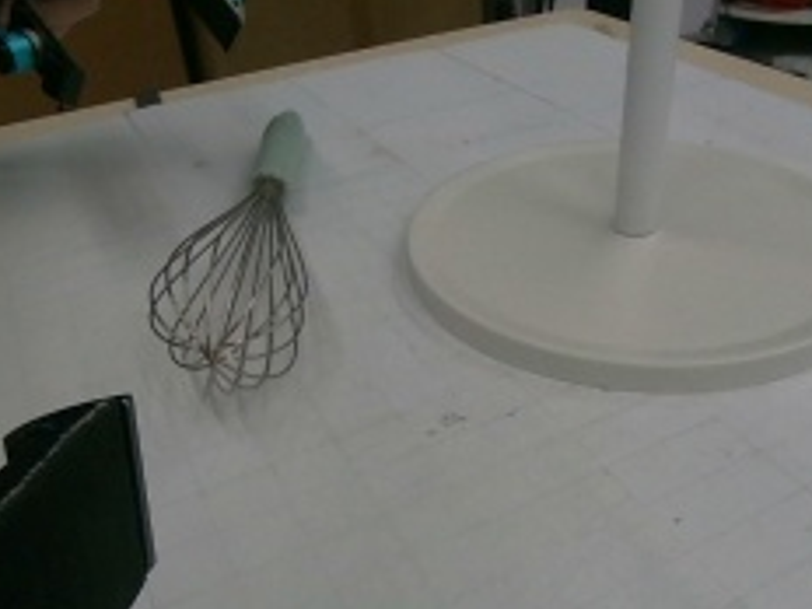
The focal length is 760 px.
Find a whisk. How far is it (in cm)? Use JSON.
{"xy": [229, 292], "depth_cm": 34.6}
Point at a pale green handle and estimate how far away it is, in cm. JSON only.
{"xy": [285, 138], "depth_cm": 46.3}
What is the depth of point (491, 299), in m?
0.309
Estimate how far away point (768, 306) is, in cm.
29.2
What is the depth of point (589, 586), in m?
0.211
